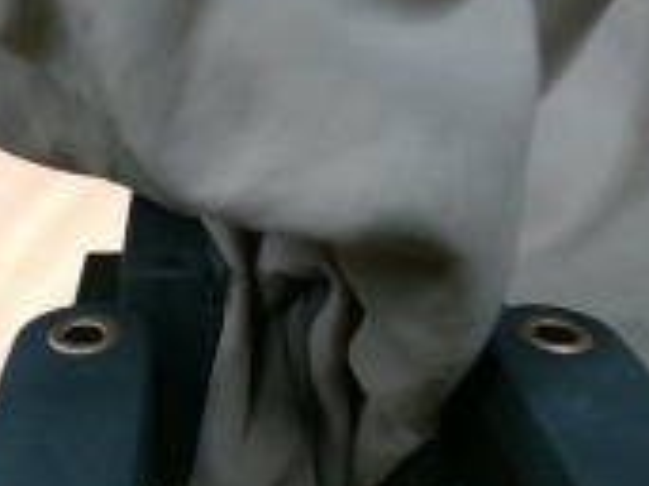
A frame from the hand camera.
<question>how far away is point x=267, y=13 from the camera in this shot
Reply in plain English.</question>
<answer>Roughly 72 mm.</answer>
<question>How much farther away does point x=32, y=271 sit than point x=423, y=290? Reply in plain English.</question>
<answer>Around 198 mm deeper.</answer>
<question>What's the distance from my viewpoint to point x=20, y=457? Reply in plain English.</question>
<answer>I'd say 58 mm.</answer>
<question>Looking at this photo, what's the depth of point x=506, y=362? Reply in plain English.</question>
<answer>It's 75 mm away.</answer>
